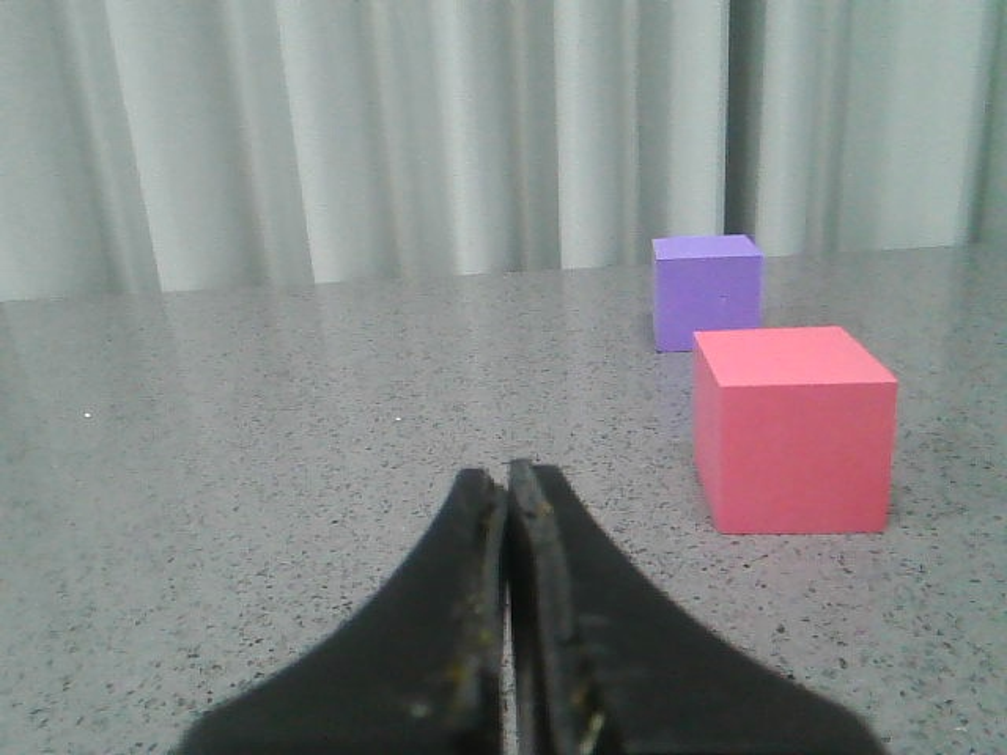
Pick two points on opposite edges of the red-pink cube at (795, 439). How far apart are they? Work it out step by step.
Actual size ≈ 8.1 cm
Endpoints: (795, 329), (795, 532)
Size in the image = 532 - 329 = 203 px
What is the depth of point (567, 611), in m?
0.074
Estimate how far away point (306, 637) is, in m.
0.252
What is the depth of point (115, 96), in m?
0.678
